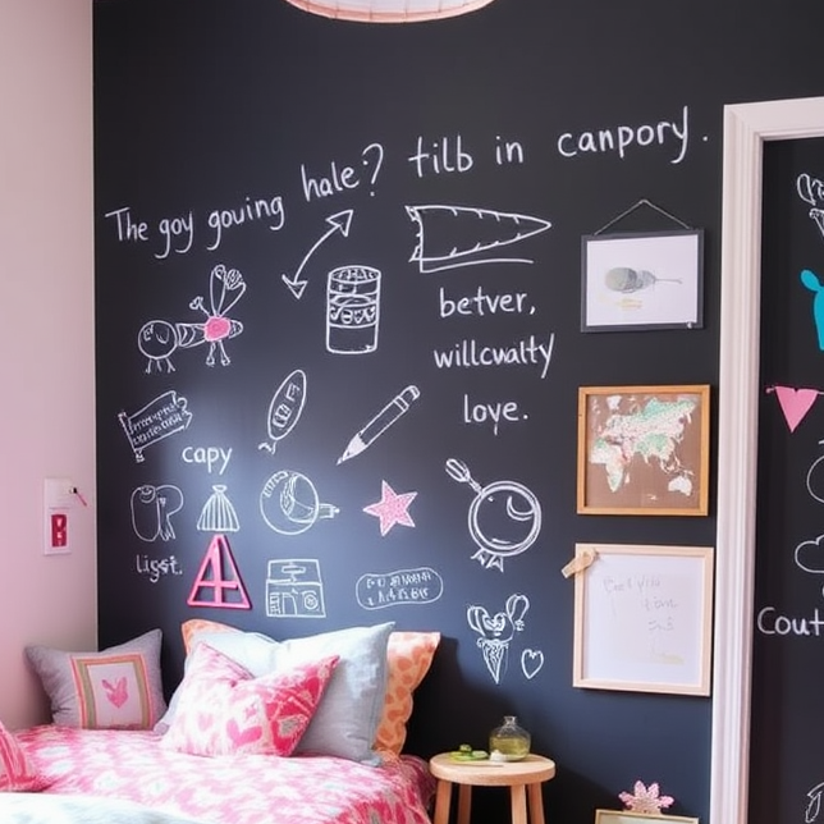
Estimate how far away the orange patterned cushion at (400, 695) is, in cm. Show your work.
Edge pixels: (426, 632), (382, 759)
Physical size ≈ 38.9 cm
Size in pixels = sqrt((426 - 382)^2 + (759 - 632)^2) = 134 px
Focal length ≈ 1590 px
Depth = focal length * physical size / size in pixels = 1590 * 38.9 / 134 = 461.6 cm
